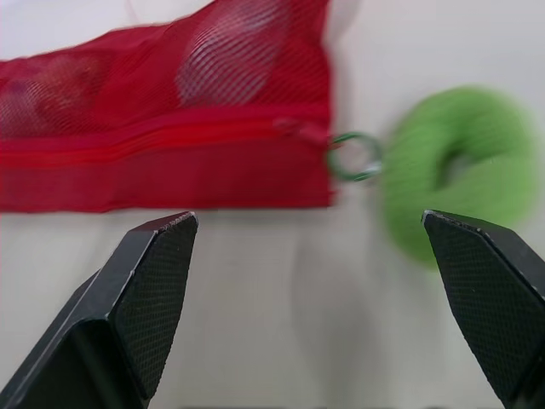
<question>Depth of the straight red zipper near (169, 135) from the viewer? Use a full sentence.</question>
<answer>In this image, the depth of the straight red zipper near (169, 135) is roughly 0.164m.</answer>
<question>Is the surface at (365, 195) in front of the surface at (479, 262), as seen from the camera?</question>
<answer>no</answer>
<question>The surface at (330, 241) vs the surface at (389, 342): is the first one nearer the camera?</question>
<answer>no</answer>
